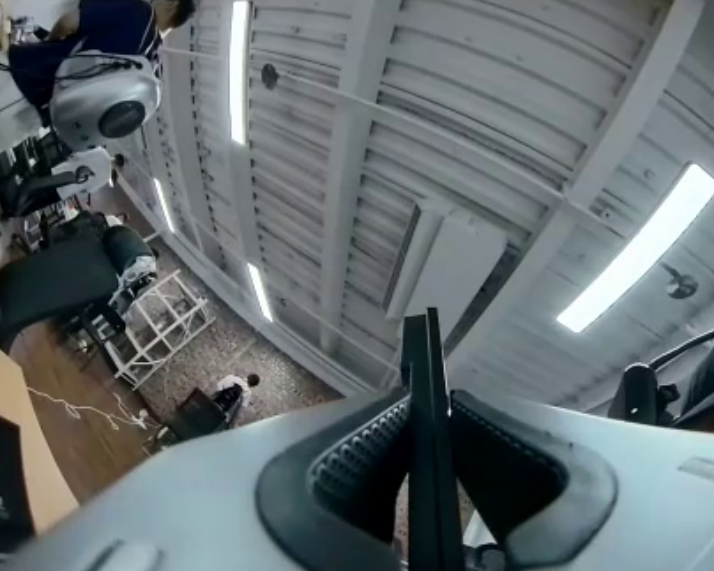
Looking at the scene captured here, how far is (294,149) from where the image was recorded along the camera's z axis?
2697 millimetres

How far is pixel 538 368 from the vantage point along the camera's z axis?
236.1cm

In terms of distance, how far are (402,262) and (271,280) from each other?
9.714ft

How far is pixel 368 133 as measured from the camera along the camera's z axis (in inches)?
80.74

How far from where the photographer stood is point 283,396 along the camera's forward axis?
438.2 cm

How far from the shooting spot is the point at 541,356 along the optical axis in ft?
7.368

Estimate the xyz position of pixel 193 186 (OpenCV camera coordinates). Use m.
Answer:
(-2.881, -1.618, 4.294)

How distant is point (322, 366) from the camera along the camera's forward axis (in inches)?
179.51

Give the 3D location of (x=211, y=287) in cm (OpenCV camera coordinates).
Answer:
(-291.8, 6.3, 527.6)

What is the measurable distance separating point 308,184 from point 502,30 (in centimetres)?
231.7

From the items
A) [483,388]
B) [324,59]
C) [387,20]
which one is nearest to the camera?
[387,20]

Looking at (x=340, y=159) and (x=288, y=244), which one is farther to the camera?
(x=288, y=244)

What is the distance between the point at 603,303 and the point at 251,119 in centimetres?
381.1

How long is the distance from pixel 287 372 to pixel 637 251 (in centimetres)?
489.5

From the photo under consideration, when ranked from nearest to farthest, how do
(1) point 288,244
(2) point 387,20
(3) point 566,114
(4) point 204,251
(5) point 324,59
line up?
1. (3) point 566,114
2. (2) point 387,20
3. (5) point 324,59
4. (1) point 288,244
5. (4) point 204,251

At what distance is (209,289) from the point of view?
5.271 m

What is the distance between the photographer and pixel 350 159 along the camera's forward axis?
6.961 ft

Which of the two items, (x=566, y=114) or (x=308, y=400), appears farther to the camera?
(x=308, y=400)

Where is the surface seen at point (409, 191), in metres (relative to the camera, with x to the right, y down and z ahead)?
(0.426, -0.808, 2.168)

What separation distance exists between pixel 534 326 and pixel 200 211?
5480 millimetres

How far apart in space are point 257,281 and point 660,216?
4.187 m

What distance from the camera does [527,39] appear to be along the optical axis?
39.00 inches

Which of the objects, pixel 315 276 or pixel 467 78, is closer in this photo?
pixel 467 78
